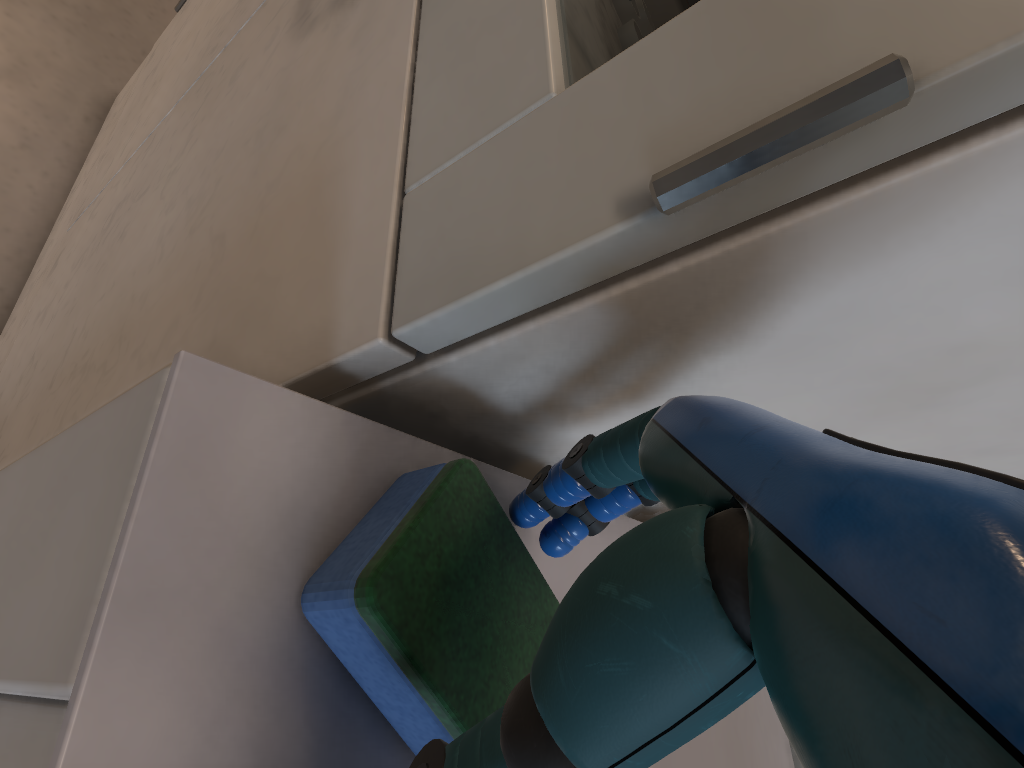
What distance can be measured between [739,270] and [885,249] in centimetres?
3.7

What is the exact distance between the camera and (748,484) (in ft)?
0.270

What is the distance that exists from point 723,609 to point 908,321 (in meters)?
0.146

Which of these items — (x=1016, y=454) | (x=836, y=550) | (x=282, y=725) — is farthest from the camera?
(x=1016, y=454)

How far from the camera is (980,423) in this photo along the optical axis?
255mm

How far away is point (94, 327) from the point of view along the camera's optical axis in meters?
0.435

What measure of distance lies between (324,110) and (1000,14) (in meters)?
0.287

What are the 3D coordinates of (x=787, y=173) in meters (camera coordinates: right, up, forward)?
(0.062, 0.047, 0.115)

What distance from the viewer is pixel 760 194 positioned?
0.121 m

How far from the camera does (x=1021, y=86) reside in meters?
0.098

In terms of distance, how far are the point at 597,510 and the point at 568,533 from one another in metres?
0.015

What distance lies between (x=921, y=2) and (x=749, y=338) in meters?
0.095

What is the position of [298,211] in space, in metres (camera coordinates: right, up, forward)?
(-0.107, 0.086, 0.258)

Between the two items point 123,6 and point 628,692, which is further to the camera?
point 123,6

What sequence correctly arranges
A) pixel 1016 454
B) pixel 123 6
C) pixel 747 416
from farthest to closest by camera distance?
1. pixel 123 6
2. pixel 1016 454
3. pixel 747 416

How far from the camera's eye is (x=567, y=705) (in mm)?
83

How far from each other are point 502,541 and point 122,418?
0.125m

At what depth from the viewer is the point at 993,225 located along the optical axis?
0.423 feet

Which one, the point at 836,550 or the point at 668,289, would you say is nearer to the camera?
the point at 836,550

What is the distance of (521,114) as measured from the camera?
173 mm

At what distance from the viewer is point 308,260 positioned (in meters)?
0.231

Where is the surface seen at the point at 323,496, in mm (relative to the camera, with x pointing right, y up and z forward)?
(-61, -36, 167)

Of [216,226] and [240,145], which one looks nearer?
[216,226]
